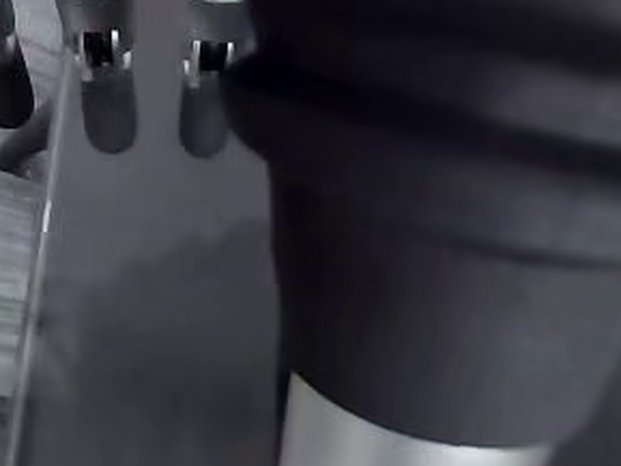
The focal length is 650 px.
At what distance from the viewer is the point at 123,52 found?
0.558 feet

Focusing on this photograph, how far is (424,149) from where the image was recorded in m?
0.057

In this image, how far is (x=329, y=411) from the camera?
0.055m

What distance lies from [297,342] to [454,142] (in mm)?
21

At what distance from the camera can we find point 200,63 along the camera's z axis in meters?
0.157

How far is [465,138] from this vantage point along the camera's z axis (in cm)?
5.6

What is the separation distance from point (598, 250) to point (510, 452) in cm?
1.7

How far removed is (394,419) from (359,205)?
0.017 meters

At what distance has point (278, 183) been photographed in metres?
0.062

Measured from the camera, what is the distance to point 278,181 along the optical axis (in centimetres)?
6.4

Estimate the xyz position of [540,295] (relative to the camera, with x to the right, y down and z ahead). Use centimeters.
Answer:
(1.6, 0.4, 4.8)

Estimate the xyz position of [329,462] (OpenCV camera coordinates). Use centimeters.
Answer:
(0.2, 2.0, 5.6)

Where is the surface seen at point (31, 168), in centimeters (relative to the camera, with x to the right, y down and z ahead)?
(-27.0, -6.2, 60.2)

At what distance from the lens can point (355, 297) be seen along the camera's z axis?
5.0 cm

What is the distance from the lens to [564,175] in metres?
0.057

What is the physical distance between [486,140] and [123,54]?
0.138 m
